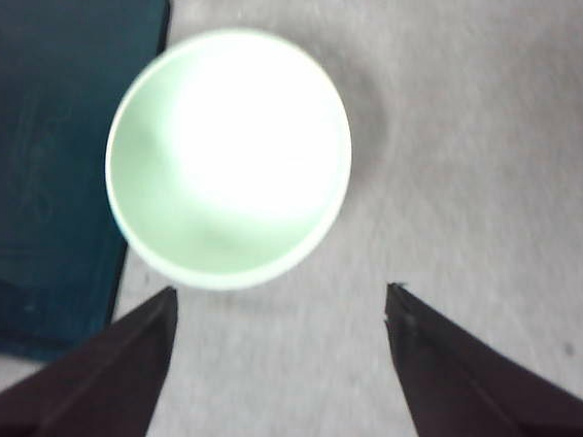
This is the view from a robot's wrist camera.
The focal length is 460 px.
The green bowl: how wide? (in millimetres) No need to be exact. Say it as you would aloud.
One hundred thirty-five millimetres.

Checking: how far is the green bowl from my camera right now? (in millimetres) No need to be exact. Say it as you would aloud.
Three hundred ten millimetres.

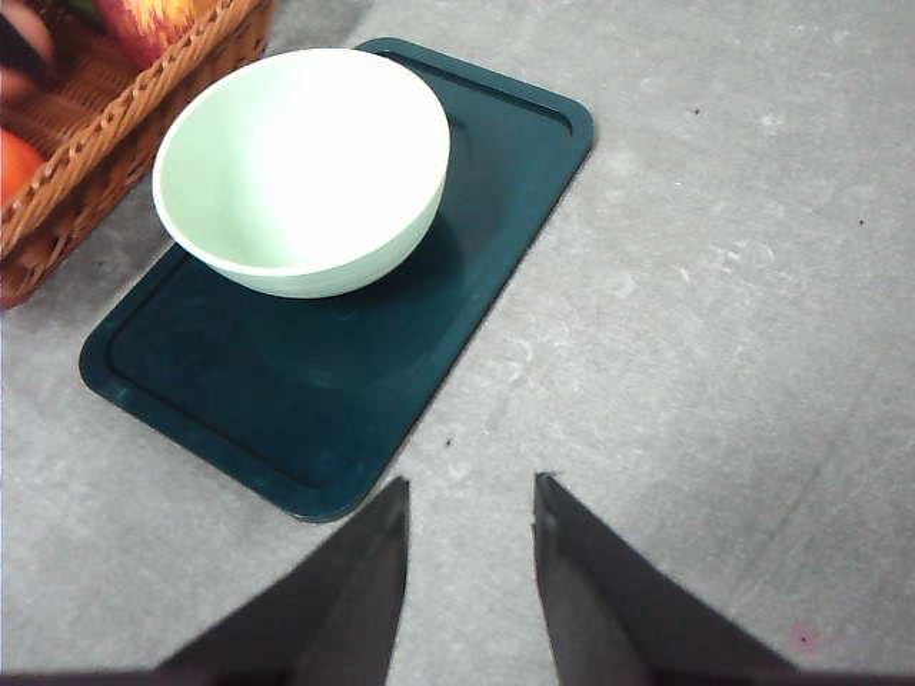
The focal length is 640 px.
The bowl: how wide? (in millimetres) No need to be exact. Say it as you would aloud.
One hundred thirty-one millimetres.

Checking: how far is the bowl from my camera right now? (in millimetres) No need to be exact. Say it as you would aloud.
Three hundred forty-three millimetres.

